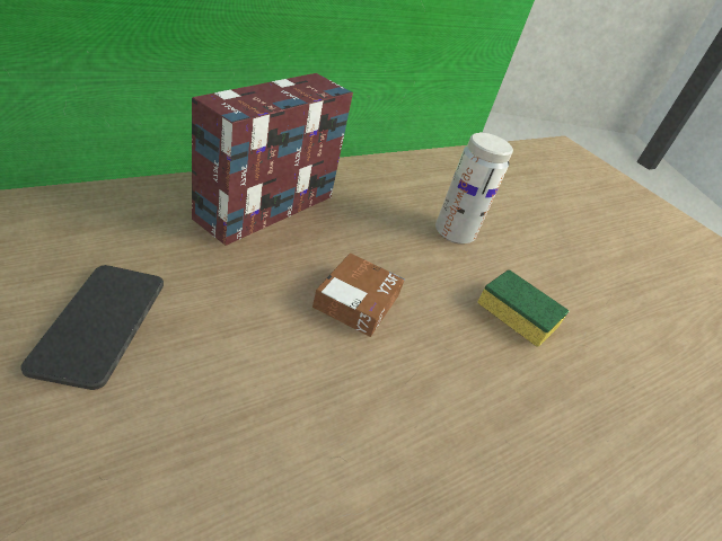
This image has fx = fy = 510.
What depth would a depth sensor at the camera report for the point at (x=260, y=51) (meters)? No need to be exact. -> ~0.90 meters
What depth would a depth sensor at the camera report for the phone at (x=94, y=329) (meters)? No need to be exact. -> ~0.47 meters
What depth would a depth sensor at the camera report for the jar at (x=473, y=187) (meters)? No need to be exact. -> ~0.66 meters
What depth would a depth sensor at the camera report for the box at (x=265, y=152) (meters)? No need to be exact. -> ~0.57 meters
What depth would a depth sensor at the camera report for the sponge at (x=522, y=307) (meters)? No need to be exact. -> ~0.59 meters
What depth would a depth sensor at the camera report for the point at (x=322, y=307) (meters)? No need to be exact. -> ~0.55 meters
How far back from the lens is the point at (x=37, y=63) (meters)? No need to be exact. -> ~0.74 meters
